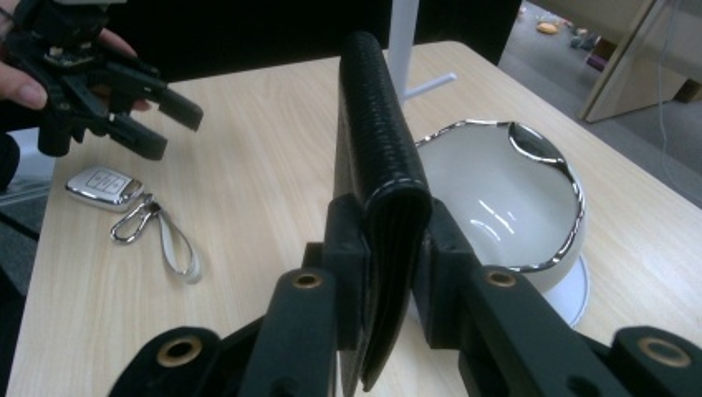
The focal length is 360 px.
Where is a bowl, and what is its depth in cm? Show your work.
Position in the image: (500, 176)
Opposite edges: (460, 122), (566, 272)
Size in the image = √((566 - 460)² + (272 - 122)²) = 184 px
Physical size ≈ 12.0 cm
Depth = focal length × physical size / size in the image = 360 × 12.0 / 184 = 23.5 cm
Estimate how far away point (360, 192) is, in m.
0.083
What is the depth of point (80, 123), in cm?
26.6
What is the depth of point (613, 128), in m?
1.589
